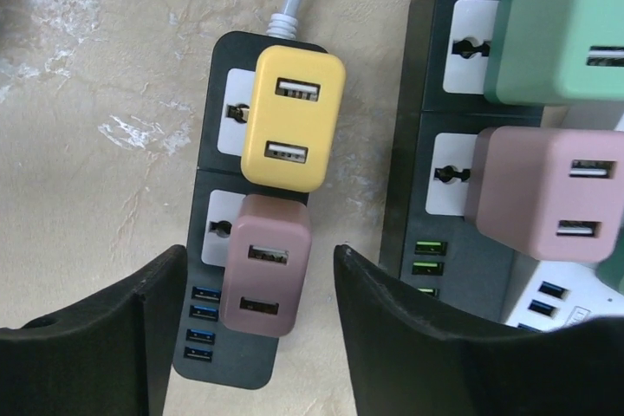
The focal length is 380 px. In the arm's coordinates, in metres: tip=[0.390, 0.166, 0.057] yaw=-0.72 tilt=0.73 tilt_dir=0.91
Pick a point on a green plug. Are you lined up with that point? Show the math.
Green plug: pixel (556, 52)
Going straight down, the gripper lands at: (260, 252)
Error right in the image ≈ 0.085 m
Error up in the image ≈ 0.068 m
Image right, in the arm's axes = (cos(yaw), sin(yaw)) = (cos(-0.72), sin(-0.72)) = (0.752, -0.659)
Image up, in the arm's axes = (-sin(yaw), cos(yaw)) = (0.659, 0.752)
Move = error right × image right + error up × image up = 0.085 × (0.752, -0.659) + 0.068 × (0.659, 0.752) = (0.109, -0.005) m
New position = tip + move = (0.390, 0.166) + (0.109, -0.005) = (0.499, 0.161) m
Distance to move = √(0.109² + (-0.005)²) = 0.109 m
Lined up (within 0.02 m)? 0.109 ≥ 0.02, so no
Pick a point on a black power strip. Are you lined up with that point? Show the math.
Black power strip: pixel (437, 253)
Going straight down, the gripper lands at: (260, 252)
Error right in the image ≈ 0.076 m
Error up in the image ≈ -0.004 m
Image right, in the arm's axes = (cos(yaw), sin(yaw)) = (cos(-0.72), sin(-0.72)) = (0.752, -0.659)
Image up, in the arm's axes = (-sin(yaw), cos(yaw)) = (0.659, 0.752)
Move = error right × image right + error up × image up = 0.076 × (0.752, -0.659) + (-0.004) × (0.659, 0.752) = (0.055, -0.053) m
New position = tip + move = (0.390, 0.166) + (0.055, -0.053) = (0.445, 0.113) m
Distance to move = √(0.055² + (-0.053)²) = 0.076 m
Lined up (within 0.02 m)? 0.076 ≥ 0.02, so no
